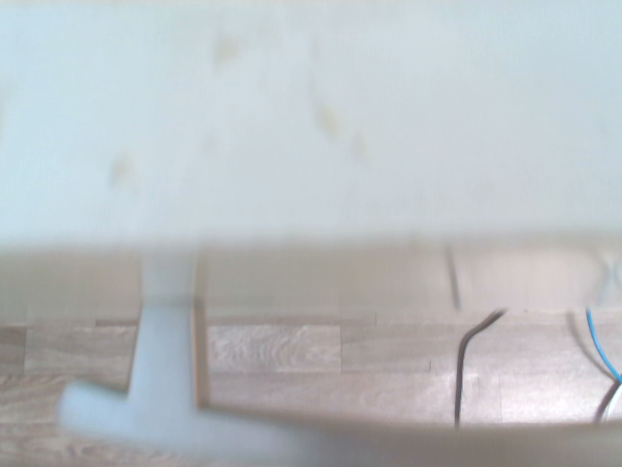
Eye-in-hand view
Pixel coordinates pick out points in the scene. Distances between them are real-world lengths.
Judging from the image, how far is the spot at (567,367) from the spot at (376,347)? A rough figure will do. Around 26 cm
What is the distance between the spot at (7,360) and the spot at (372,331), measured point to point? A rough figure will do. Around 51 cm
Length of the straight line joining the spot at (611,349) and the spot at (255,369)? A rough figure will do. Around 50 cm
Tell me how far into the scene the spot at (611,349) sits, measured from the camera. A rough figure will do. Around 86 cm
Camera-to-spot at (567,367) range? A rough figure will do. Around 85 cm
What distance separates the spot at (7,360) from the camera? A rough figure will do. Around 86 cm
